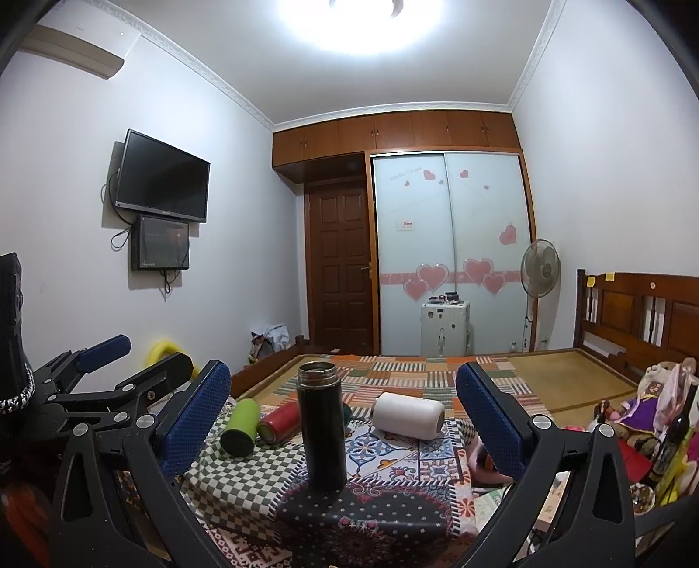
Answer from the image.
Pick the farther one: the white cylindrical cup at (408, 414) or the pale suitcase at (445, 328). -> pale suitcase
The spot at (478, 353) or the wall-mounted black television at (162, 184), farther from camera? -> spot at (478, 353)
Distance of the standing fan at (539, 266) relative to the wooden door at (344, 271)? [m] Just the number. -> 2.1
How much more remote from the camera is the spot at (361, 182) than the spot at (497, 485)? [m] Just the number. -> 2.7
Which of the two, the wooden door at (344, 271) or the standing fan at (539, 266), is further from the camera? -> wooden door
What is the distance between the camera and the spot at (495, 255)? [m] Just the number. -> 2.1
